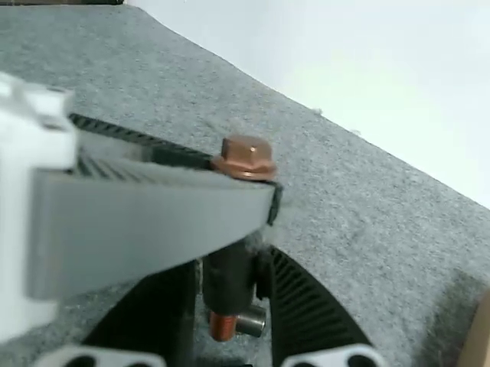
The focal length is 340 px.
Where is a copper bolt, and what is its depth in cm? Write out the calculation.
Pixel: (246, 158)
Endpoints: (220, 155), (271, 160)
Apparent span = √((271 − 220)² + (160 − 155)²) = 51 px
Actual span ≈ 1.6 cm
Depth = focal length × actual span ÷ apparent span = 340 × 1.6 ÷ 51 = 10.7 cm
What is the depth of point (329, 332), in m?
0.083
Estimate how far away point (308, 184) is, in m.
0.352
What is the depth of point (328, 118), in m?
0.481
